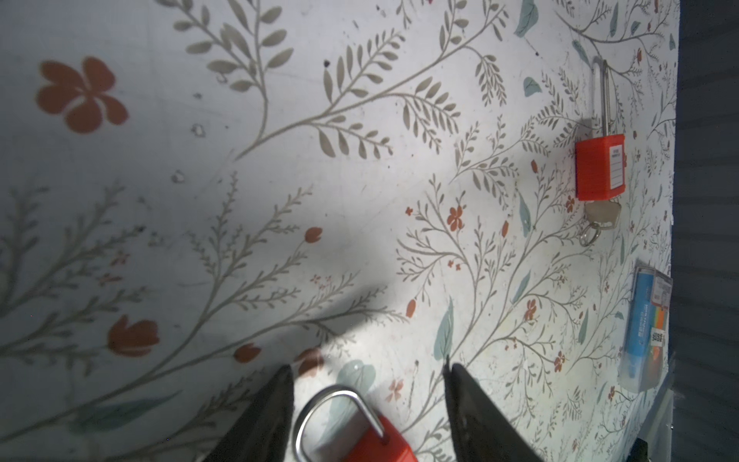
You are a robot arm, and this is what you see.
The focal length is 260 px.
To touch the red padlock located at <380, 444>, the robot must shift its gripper 1 cm right, 4 cm down and 0 cm back.
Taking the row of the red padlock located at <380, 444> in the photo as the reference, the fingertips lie above it.
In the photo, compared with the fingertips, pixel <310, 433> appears lower.
